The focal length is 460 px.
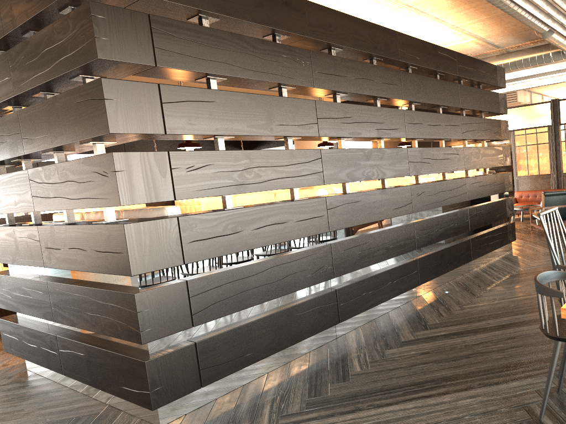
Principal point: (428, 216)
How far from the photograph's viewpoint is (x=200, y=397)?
113 inches

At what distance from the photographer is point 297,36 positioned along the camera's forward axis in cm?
356

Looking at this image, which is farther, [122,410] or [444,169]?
[444,169]

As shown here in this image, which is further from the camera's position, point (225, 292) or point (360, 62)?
point (360, 62)

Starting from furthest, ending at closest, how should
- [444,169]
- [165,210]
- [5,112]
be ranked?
1. [444,169]
2. [5,112]
3. [165,210]

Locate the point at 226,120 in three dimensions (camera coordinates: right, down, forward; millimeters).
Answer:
(-1319, -629, 2990)

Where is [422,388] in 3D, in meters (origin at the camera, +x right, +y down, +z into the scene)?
(-0.04, 1.07, 2.86)

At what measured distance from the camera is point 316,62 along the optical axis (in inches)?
144

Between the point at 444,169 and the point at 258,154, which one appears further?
the point at 444,169

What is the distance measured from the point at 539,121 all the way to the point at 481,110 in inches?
220

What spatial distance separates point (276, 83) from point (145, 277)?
1592mm

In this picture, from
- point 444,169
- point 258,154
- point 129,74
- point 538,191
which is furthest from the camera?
point 538,191

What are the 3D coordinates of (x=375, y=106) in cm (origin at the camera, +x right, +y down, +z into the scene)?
(-50, -102, 428)

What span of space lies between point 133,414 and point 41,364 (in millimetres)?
1238

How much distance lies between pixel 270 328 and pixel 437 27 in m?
4.21

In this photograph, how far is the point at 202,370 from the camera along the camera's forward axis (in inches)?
111

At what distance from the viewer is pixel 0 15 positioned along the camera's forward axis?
299cm

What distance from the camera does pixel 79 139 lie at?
2613 mm

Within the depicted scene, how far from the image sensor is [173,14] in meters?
2.88

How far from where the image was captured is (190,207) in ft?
26.7

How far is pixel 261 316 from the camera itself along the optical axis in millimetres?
3230

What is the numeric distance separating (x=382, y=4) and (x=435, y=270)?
290 cm

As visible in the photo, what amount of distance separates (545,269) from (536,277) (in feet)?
11.0
